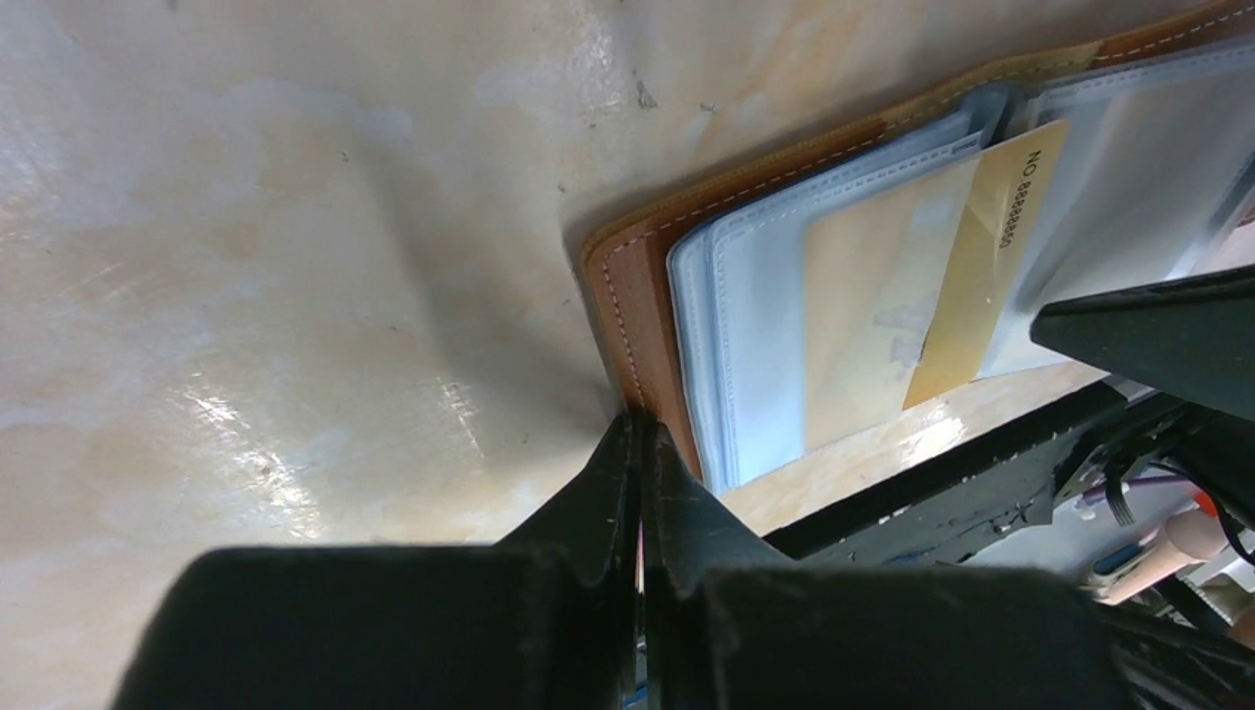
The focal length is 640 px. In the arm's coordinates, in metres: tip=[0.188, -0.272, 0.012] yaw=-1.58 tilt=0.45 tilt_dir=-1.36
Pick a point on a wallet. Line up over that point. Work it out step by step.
Wallet: at (916, 156)
Spot straight below the gripper: (633, 429)
Offset right in the image ≈ 0.049 m
Offset up in the image ≈ 0.064 m
Image right, in the arm's axes = (cos(yaw), sin(yaw)) = (cos(-1.58), sin(-1.58)) = (-0.009, -1.000)
Image up, in the arm's axes = (-sin(yaw), cos(yaw)) = (1.000, -0.009)
Move = offset right · image right + offset up · image up = 0.049 · (-0.009, -1.000) + 0.064 · (1.000, -0.009) = (0.064, -0.050) m
New position = tip + move = (0.188, -0.272) + (0.064, -0.050) = (0.252, -0.322) m
Length of the move = √(0.064² + (-0.050)²) = 0.081 m
Lined up before moving (within 0.02 m)? 0.081 ≥ 0.02, so no
